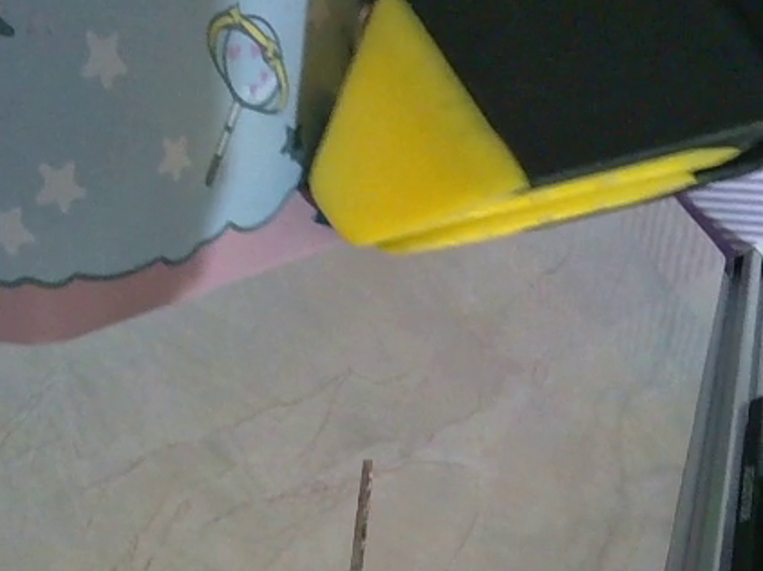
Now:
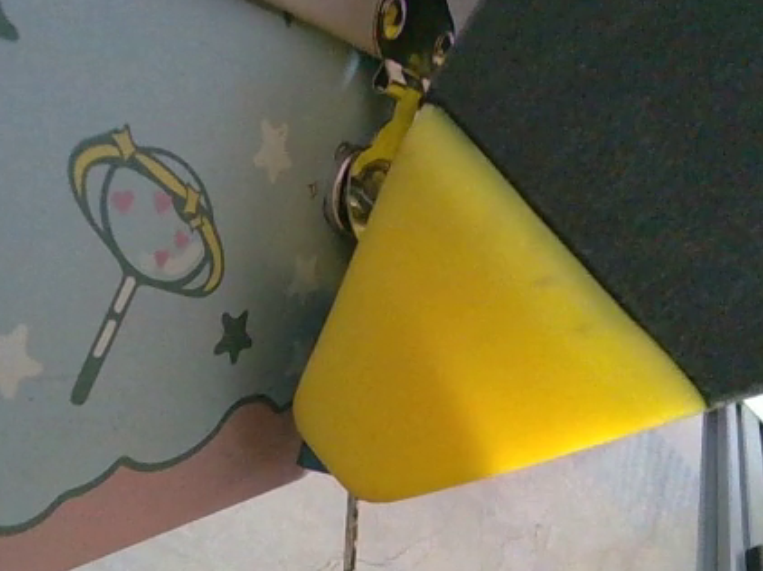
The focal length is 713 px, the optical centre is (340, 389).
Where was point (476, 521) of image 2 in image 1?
[477, 354]
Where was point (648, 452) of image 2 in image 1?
[658, 305]
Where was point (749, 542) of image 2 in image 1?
[754, 394]
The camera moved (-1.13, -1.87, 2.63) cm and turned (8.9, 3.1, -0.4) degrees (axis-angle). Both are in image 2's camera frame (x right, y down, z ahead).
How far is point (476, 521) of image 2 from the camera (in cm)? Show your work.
Same point in image 1: (477, 354)
Lens distortion: small
Corrected for the turn = (477, 354) rotated by (-8.9, -3.1, 0.4) degrees = (438, 466)
Parallax in y = 466 - 521 = -55 px
Pixels from centre = 466 - 389 = 77 px
Depth = (focal length * move down - pixels from centre * move ahead) / parallax = (713 * (-1.87) - 77 * 2.63) / (-55) = (-1333.31 - 202.51) / (-55) = -1535.82 / (-55) = 27.9 cm
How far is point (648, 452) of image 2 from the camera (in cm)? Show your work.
Same point in image 1: (658, 305)
Lens distortion: small
Corrected for the turn = (658, 305) rotated by (-8.9, -3.1, 0.4) degrees = (611, 419)
Parallax in x = 611 - 648 = -37 px
Pixels from centre = 611 - 340 = 271 px
Depth = (focal length * move right - pixels from centre * move ahead) / parallax = (713 * (-1.13) - 271 * 2.63) / (-37) = (-805.69 - 712.73) / (-37) = -1518.42 / (-37) = 41.0 cm
